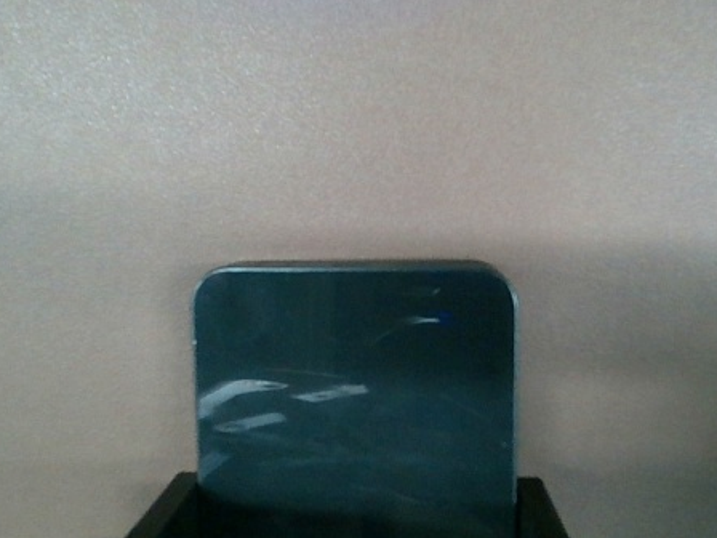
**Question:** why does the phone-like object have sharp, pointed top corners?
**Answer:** it doesn't, its top corners are rounded.

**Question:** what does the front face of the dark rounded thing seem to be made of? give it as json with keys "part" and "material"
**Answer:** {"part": "front face", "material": "glass or glossy plastic"}

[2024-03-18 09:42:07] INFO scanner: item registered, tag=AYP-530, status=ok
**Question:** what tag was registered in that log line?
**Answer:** AYP-530

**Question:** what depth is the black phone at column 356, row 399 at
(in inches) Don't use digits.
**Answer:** five inches

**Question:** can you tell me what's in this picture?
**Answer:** a dark, glossy, phone-like object with rounded corners sits between two black gripper tips in front of a plain beige-grey surface.

